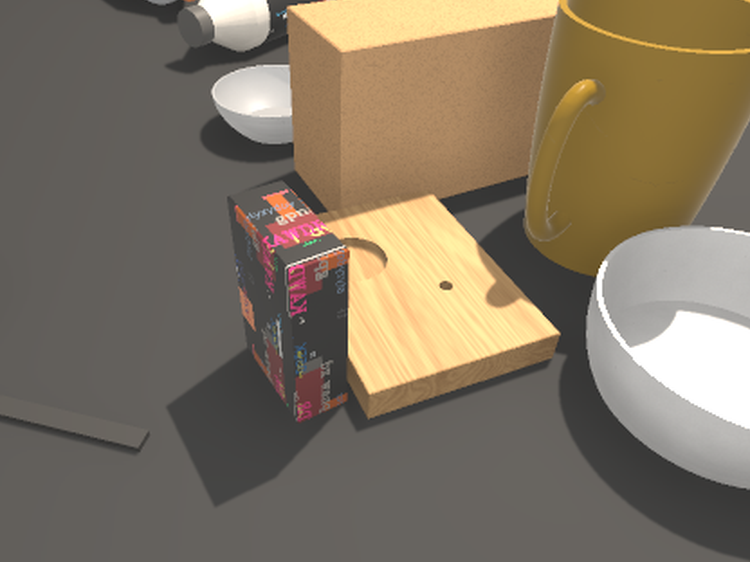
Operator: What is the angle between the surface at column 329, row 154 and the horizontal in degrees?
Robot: 90
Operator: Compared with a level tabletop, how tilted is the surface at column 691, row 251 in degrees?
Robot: 85
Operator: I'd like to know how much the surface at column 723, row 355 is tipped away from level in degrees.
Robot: 0
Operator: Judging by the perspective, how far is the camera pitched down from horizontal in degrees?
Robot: 41
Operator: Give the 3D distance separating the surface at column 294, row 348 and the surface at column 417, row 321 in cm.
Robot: 7.5
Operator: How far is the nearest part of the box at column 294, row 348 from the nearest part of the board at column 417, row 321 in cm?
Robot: 0.5
